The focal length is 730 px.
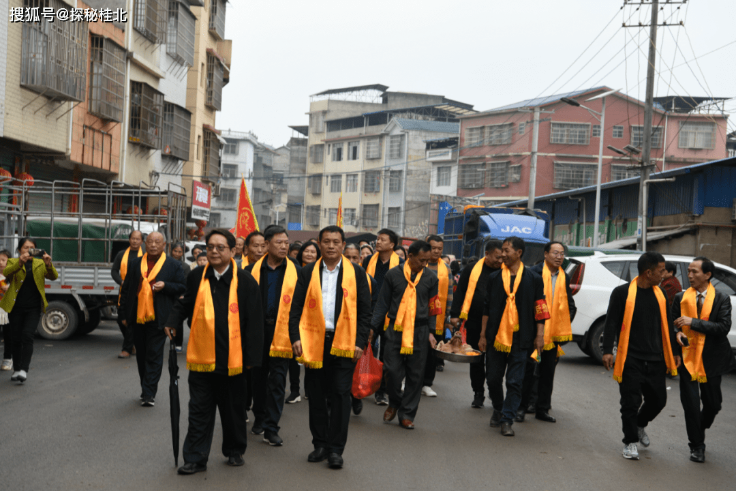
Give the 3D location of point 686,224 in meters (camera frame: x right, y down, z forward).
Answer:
(11.71, -0.76, 26.94)

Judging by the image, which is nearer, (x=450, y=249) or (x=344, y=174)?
(x=450, y=249)

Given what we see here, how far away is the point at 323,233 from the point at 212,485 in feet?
6.96

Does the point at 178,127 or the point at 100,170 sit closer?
the point at 100,170

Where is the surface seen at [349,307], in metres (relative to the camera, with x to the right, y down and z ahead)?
(-0.15, 0.51, 5.97)

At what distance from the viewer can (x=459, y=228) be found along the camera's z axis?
23844mm

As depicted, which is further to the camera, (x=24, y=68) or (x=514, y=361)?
(x=24, y=68)

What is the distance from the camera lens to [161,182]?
2789 centimetres

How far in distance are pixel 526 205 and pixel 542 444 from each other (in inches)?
1526

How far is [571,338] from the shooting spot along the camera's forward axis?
813cm

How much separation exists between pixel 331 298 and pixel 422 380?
179 cm

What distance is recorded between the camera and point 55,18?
17.6 metres

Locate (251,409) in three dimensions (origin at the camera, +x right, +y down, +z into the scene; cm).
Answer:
(-119, 168, 753)

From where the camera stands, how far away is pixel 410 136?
5741 cm

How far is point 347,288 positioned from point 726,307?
343 centimetres

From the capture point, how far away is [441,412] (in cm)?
811

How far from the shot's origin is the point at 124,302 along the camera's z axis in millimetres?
8375

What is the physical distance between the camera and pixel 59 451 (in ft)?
19.3

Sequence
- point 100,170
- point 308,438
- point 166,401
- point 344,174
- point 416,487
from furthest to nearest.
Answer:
point 344,174, point 100,170, point 166,401, point 308,438, point 416,487

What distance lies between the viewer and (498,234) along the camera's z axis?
19781 millimetres

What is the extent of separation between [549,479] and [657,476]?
0.97 m

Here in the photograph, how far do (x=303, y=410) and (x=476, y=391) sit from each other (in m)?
2.04

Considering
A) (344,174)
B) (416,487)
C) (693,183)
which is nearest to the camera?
(416,487)
